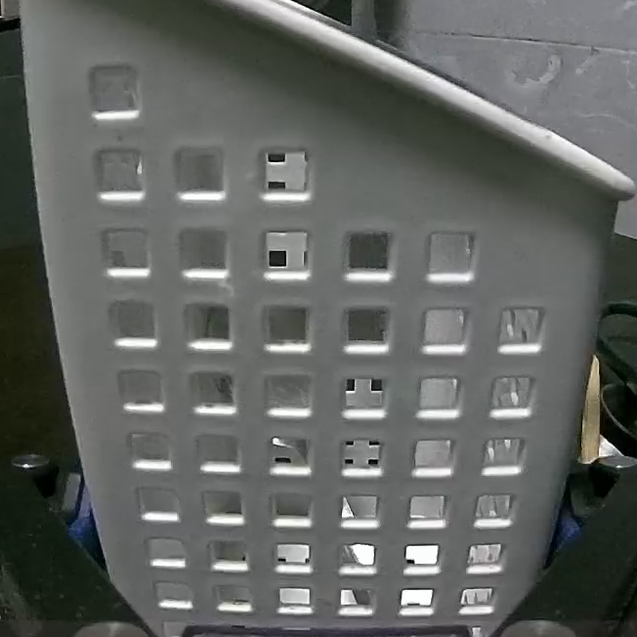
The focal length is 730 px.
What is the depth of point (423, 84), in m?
0.08
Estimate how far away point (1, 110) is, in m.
1.04
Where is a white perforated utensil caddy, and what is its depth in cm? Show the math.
Position in the image: (325, 275)
Edge pixels: (47, 272), (604, 260)
Size in the image = sqrt((604 - 47)^2 + (272 - 260)^2) = 557 px
Actual size: about 7.0 cm
Distance = focal length * actual size / size in the image = 730 * 7.0 / 557 = 9.2 cm
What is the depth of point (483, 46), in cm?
60.2
